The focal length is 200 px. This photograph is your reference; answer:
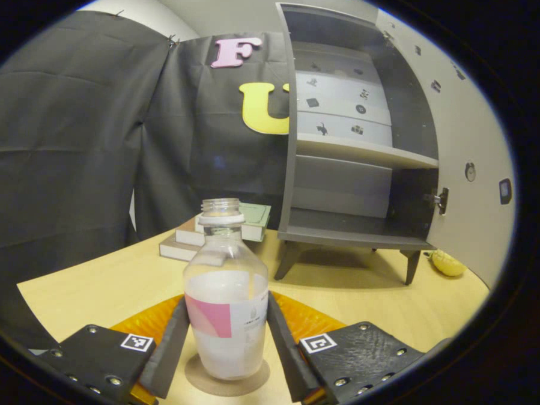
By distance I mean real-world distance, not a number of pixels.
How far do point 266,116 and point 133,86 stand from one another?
766 millimetres

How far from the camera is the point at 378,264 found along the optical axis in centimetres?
53.4

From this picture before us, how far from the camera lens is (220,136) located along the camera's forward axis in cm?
82.9

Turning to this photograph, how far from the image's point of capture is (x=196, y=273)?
0.349 ft

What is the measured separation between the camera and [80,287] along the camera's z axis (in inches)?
8.05

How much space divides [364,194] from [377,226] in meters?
0.172

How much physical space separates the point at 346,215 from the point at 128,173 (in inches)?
39.60

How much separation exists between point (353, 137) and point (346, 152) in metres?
0.236

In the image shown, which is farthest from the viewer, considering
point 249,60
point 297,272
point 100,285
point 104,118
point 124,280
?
point 249,60

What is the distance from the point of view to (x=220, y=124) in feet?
2.708

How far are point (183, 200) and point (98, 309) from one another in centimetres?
79.8

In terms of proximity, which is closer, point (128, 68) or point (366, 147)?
point (366, 147)

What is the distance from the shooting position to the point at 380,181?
23.72 inches

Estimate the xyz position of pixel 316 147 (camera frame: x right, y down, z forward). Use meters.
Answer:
(0.116, -0.145, 0.430)

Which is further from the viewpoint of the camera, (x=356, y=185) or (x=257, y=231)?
(x=356, y=185)

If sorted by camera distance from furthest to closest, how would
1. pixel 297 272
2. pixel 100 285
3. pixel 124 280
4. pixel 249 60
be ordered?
pixel 249 60 → pixel 297 272 → pixel 124 280 → pixel 100 285

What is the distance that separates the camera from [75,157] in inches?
18.21

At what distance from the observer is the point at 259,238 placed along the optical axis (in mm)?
485

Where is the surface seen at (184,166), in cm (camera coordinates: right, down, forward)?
(-42.5, -20.8, 88.3)

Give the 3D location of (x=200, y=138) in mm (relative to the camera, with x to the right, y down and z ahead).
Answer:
(-331, -362, 850)

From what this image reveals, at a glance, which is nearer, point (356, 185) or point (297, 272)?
point (297, 272)

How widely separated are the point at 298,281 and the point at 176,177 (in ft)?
2.676

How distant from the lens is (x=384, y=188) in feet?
1.986
